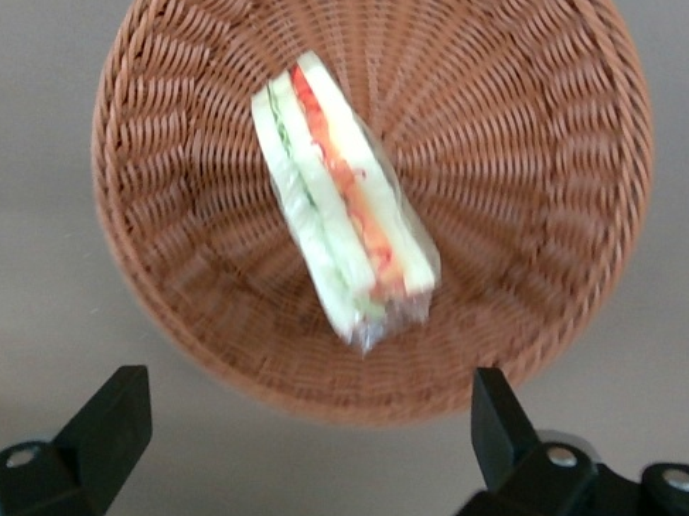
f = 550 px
> The sandwich is the target. How far do I shift sideways and vertically to align?
A. right by 0.8 centimetres and up by 3.5 centimetres B. right by 0.8 centimetres and down by 3.5 centimetres
A
> Where's the round reddish-brown basket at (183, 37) relative to the claw, left or right?
A. left B. right
A
> how far in front of the tool tip is the sandwich, along the approach
A. 4.6 centimetres B. 8.8 centimetres
B
> From the hand camera, give the round reddish-brown basket's vertical offset from the gripper centerline.
A. down by 11.6 centimetres B. up by 11.6 centimetres
B
> How far must I push the gripper forward so the fingertips line up with the round reddish-brown basket?
A. 15.4 centimetres B. 7.8 centimetres
A
